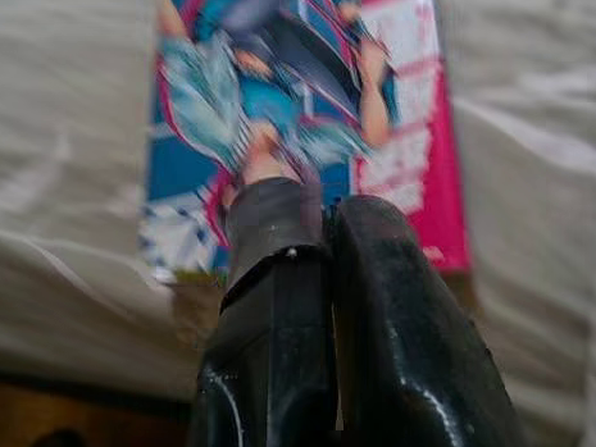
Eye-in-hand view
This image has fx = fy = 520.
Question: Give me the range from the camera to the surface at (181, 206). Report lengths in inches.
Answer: 10.4 in

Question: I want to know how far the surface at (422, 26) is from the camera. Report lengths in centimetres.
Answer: 27.7 cm

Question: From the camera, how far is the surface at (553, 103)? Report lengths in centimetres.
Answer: 26.2 cm

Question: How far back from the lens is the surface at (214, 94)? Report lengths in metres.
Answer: 0.275 m

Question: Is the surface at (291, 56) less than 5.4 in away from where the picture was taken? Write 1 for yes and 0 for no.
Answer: 0

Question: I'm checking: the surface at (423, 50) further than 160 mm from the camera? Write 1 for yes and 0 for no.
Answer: 1

